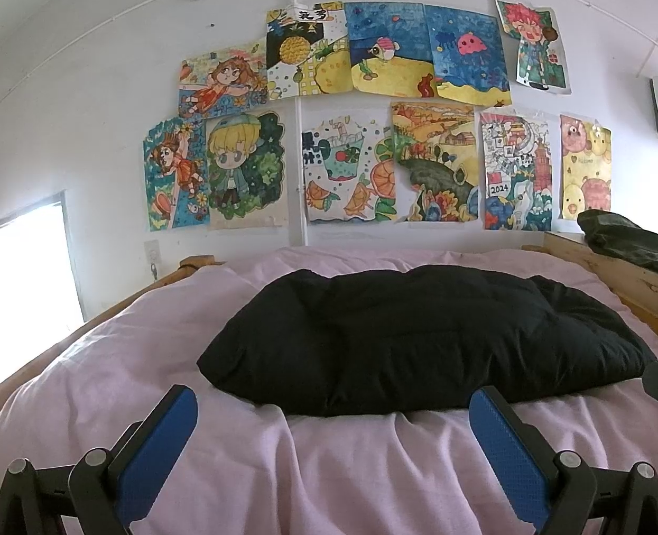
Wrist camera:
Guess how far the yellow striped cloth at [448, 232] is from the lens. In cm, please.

not in frame

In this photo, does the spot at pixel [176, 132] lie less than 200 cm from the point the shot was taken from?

yep

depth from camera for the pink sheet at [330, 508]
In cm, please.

16.2

